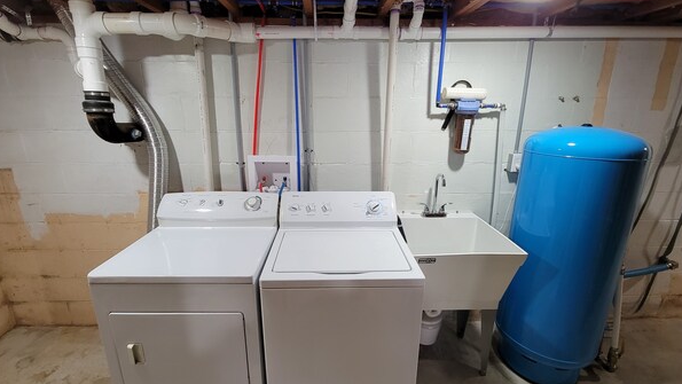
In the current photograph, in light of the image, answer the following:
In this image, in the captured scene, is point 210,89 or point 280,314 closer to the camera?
point 280,314

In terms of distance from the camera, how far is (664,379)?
1.76 metres

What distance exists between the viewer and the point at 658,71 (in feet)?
6.05

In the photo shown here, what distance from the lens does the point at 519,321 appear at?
67.1 inches

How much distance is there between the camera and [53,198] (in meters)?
1.92

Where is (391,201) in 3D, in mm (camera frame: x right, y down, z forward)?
(289, 52, 1659)

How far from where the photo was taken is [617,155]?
1.34 metres

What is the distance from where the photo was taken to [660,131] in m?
1.94

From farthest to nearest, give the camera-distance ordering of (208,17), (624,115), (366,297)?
(624,115)
(208,17)
(366,297)

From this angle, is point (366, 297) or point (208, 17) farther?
point (208, 17)

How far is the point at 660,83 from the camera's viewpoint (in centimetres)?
186

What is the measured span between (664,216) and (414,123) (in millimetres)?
1924

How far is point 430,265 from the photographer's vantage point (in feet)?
4.87

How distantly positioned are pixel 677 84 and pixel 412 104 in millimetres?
1699

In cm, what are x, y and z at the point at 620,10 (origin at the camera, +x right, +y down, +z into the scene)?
(171, -111, 178)

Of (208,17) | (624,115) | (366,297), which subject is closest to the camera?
(366,297)

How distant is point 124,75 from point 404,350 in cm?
211

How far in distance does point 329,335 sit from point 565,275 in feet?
4.20

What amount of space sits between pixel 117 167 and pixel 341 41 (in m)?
1.67

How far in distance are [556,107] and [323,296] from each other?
192 cm

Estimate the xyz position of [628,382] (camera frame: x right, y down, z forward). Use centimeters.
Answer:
(171, 113, 176)

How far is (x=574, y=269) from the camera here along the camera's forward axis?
1.51m
